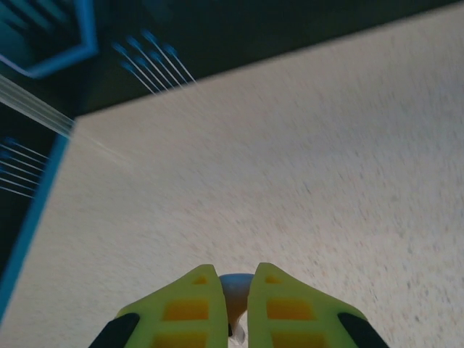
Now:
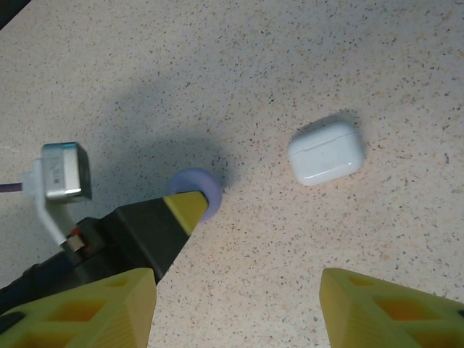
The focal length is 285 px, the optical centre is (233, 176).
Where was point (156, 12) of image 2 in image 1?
[370, 123]
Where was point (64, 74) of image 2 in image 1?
[253, 138]
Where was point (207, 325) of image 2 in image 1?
out of view
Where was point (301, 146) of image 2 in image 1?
out of view
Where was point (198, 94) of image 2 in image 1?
[404, 211]
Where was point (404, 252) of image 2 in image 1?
out of view
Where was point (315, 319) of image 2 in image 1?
out of view
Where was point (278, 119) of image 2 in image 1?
out of view
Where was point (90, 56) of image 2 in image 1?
[286, 133]
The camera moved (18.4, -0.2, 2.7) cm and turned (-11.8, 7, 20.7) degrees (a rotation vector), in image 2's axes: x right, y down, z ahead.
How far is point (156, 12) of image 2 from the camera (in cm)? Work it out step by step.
Same point in image 1: (370, 123)
Lens distortion: small
With the camera's turn undone = (370, 123) rotated by (11.8, -7, -20.7) degrees = (300, 23)
Shift in x = 300 - 156 = 144 px
Pixels from centre = 300 - 233 = 67 px
Depth = (focal length × move right - pixels from centre × move ahead) / shift = (285 × 18.4 - 67 × 2.7) / 144 = (5244 - 180.9) / 144 = 5063.1 / 144 = 35.2 cm
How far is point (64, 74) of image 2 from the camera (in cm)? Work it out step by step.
Same point in image 1: (253, 138)
Lens distortion: small
With the camera's turn undone = (253, 138) rotated by (11.8, -7, -20.7) degrees = (192, 78)
Shift in x = 192 - 64 = 128 px
Pixels from centre = 192 - 233 = -41 px
Depth = (focal length × move right - pixels from centre × move ahead) / shift = (285 × 18.4 - (-41) × 2.7) / 128 = (5244 - (-110.7)) / 128 = 5354.7 / 128 = 41.8 cm
